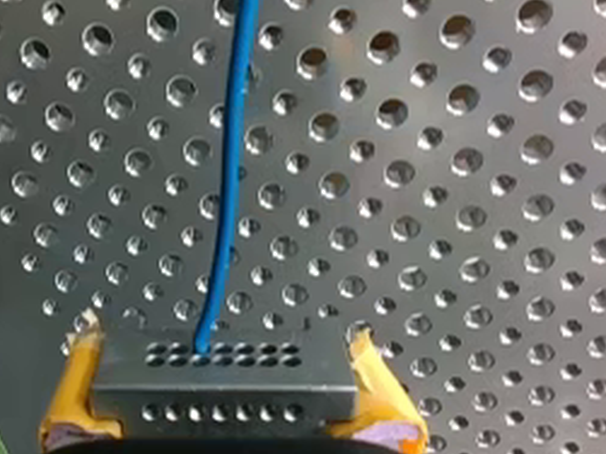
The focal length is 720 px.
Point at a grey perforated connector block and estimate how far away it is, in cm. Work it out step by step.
Location: (271, 387)
Edge pixels: (95, 382), (353, 385)
Apparent size = sqrt((353 - 95)^2 + (385 - 382)^2) = 258 px
Physical size ≈ 4.0 cm
Distance from the camera = focal length * physical size / apparent size = 720 * 4.0 / 258 = 11.2 cm
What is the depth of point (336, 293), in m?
0.255
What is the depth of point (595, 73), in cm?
20.7
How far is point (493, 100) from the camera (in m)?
0.213
